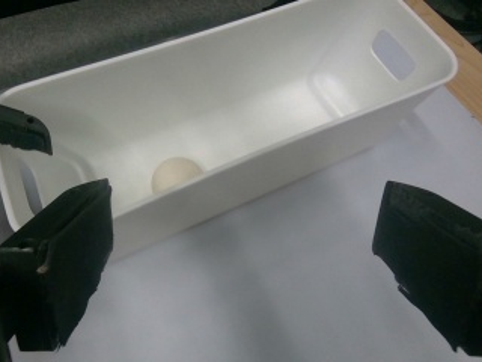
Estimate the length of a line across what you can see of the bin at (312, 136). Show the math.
Real size: about 27.5 cm
Opposite edges: (2, 192), (453, 55)
Size in pixels = sqrt((453 - 2)^2 + (192 - 55)^2) = 471 px
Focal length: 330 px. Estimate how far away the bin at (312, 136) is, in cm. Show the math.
Distance from the camera = focal length * real size / size in pixels = 330 * 27.5 / 471 = 19.3 cm
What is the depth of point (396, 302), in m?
0.24
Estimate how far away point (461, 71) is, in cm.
35.1
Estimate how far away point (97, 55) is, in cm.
119.5
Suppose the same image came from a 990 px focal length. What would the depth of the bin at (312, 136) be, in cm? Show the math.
Distance from the camera = focal length * real size / size in pixels = 990 * 27.5 / 471 = 57.8 cm
